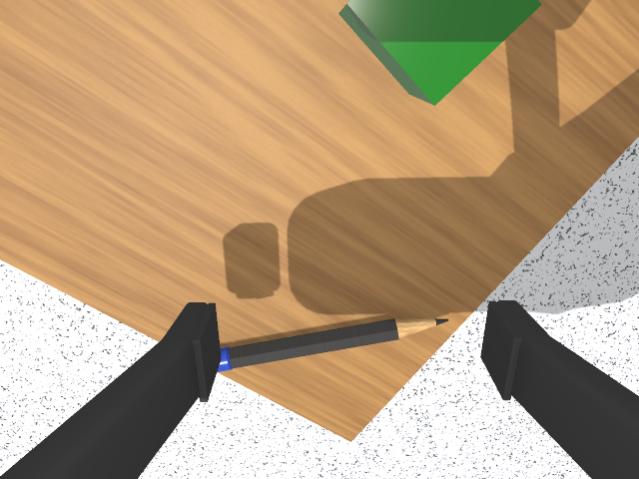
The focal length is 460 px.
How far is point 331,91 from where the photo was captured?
0.159 metres

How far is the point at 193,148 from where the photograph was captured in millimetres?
166

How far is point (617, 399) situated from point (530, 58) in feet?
0.365

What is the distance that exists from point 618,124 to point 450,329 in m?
0.101

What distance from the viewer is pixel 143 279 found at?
18.5 centimetres

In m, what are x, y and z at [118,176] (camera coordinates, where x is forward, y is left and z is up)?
(0.169, 0.074, 0.023)

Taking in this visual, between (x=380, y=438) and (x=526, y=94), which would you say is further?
(x=380, y=438)

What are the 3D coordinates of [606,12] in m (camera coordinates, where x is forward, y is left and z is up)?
(0.152, -0.095, 0.075)

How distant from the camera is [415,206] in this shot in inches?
6.93

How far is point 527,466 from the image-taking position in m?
0.230

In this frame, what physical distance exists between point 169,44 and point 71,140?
0.050 m

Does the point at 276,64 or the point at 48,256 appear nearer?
the point at 276,64

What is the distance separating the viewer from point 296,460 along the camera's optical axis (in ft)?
0.738

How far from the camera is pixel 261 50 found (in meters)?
0.154

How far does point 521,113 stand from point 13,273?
0.204m

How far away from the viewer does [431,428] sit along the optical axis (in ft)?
0.719

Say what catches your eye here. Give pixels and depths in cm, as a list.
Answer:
- pencil [322,341]: 18.8 cm
- block [434,37]: 12.1 cm

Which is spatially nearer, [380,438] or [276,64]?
[276,64]
